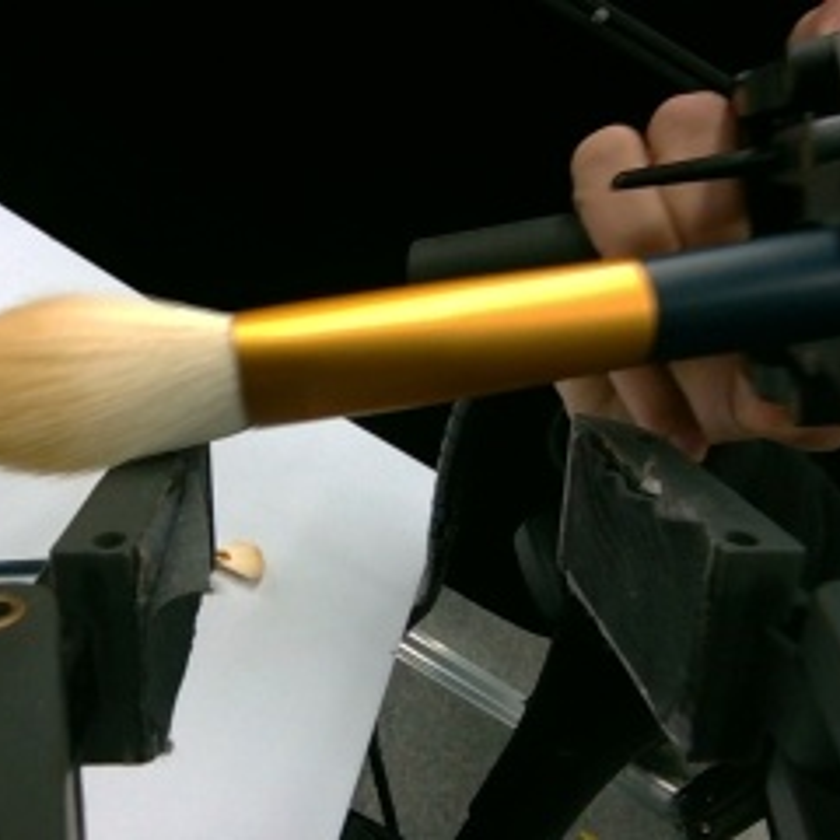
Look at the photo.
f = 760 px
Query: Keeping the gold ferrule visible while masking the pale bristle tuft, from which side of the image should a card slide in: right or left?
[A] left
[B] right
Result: A
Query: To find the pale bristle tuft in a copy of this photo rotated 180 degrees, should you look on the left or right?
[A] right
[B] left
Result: A
